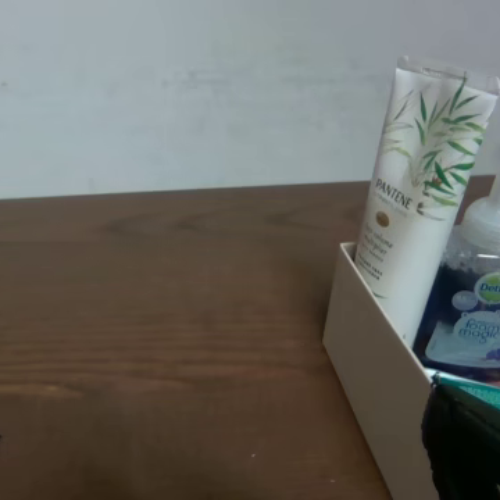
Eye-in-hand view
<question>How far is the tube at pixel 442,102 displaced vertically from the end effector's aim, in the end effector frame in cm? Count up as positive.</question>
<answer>4.1</answer>
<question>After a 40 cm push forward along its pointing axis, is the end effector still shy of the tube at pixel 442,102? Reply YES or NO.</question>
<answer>NO.</answer>
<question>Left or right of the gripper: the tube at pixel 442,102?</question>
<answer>right</answer>
